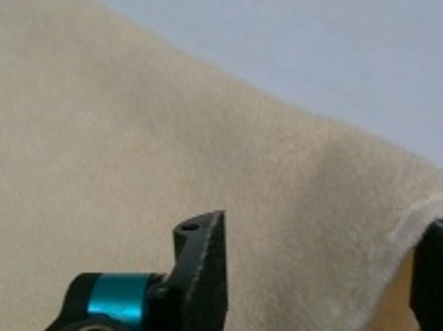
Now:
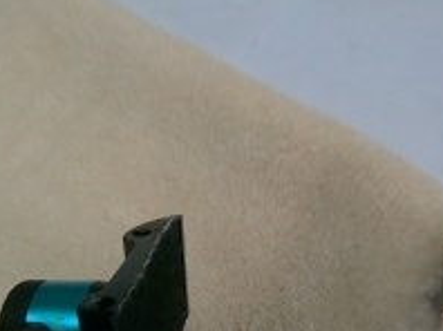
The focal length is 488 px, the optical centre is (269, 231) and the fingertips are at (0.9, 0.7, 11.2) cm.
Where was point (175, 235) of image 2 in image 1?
[220, 230]
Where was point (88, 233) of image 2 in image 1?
[122, 233]
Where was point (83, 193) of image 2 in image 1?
[118, 198]
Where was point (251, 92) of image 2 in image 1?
[263, 103]
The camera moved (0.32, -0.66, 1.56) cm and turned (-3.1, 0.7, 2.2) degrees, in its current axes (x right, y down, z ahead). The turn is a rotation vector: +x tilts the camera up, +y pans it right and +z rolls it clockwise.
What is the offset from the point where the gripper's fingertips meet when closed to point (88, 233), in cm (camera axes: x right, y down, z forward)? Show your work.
In image 1: (122, 233)
Lens distortion: small
Corrected for the turn = (122, 233) rotated by (3.1, -0.7, -2.2) degrees = (115, 212)
Disparity in x = 115 − 88 = 27 px
Pixels from centre = 115 − 269 = -154 px
Depth = (focal length × move right − pixels from centre × move ahead) / disparity = (488 × 0.32 − (-154) × 1.56) / 27 = (156.16 − (-240.24)) / 27 = 396.4 / 27 = 14.7 cm
Right of the camera = (x − centre x) × depth / focal length = (88 − 269) × 14.7 / 488 = -5.5 cm
Down from the camera = (y − centre y) × depth / focal length = (233 − 231) × 14.7 / 488 = 0.1 cm
Offset = (right, down, depth) − fingertips = (-5.5, 0.1, 14.7) − (0.9, 0.7, 11.2) = (-6.4, -0.6, 3.5) cm
Is that point where the fingertips would close? no
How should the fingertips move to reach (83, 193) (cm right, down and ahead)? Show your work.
In image 1: (118, 198)
Lens distortion: small
Corrected for the turn = (118, 198) rotated by (3.1, -0.7, -2.2) degrees = (109, 177)
Disparity in x = 109 − 83 = 26 px
Pixels from centre = 109 − 269 = -160 px
Depth = (focal length × move right − pixels from centre × move ahead) / disparity = (488 × 0.32 − (-160) × 1.56) / 26 = (156.16 − (-249.6)) / 26 = 405.76 / 26 = 15.6 cm
Right of the camera = (x − centre x) × depth / focal length = (83 − 269) × 15.6 / 488 = -5.9 cm
Down from the camera = (y − centre y) × depth / focal length = (193 − 231) × 15.6 / 488 = -1.2 cm
Offset = (right, down, depth) − fingertips = (-5.9, -1.2, 15.6) − (0.9, 0.7, 11.2) = (-6.8, -1.9, 4.4) cm
Is that point where the fingertips would close? no
